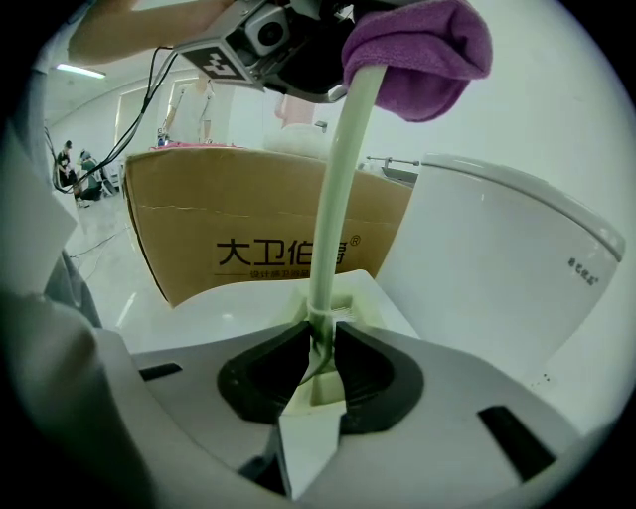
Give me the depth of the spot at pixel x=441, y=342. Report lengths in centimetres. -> About 19.4 centimetres from the camera.
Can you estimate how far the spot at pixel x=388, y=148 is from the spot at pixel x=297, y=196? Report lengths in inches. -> That's roughly 22.9 inches.
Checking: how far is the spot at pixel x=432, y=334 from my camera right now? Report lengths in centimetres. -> The camera is 21.3 centimetres from the spot at pixel x=432, y=334.
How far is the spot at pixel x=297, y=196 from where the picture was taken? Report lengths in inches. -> Close to 12.8 inches.
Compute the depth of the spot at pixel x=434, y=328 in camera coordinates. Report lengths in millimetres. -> I'd estimate 212 millimetres.
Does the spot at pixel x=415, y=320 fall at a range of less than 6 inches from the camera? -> no
